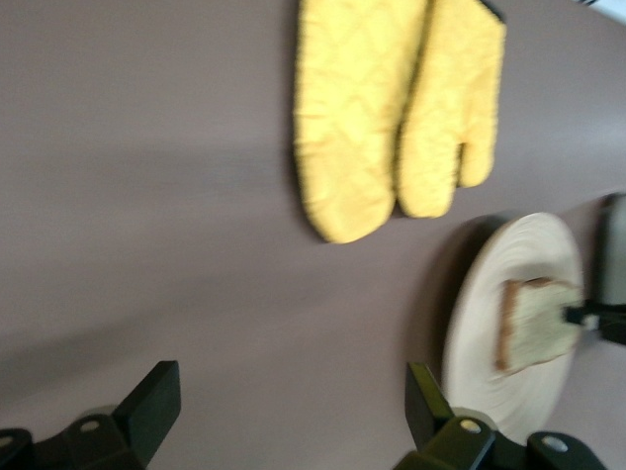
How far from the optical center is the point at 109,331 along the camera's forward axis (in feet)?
0.736

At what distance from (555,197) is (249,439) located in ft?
1.750

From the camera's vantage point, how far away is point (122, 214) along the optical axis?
0.223 m

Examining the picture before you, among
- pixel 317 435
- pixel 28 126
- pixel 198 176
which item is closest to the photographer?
pixel 28 126

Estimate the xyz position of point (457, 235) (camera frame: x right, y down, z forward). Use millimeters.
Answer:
(160, 0, 421)

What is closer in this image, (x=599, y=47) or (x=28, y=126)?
(x=28, y=126)

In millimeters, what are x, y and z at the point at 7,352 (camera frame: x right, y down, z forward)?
(-158, 61, 197)

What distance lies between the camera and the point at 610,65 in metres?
0.636

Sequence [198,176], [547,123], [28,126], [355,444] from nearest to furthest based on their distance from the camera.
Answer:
1. [28,126]
2. [198,176]
3. [355,444]
4. [547,123]

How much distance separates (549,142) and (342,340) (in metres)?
0.428

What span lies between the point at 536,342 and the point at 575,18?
0.464m

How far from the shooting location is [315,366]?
1.046ft

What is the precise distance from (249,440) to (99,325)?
0.475 ft

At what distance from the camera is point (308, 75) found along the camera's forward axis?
0.273 m

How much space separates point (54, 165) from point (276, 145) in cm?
13.7

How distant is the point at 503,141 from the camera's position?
1.510 feet

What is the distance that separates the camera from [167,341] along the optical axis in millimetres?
245

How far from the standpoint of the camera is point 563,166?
566 millimetres

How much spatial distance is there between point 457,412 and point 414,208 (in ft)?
0.797

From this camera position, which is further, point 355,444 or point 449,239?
point 449,239

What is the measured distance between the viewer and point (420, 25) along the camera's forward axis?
330mm

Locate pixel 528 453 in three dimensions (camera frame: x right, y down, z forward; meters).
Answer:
(0.055, 0.055, 0.095)

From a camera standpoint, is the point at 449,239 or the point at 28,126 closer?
the point at 28,126
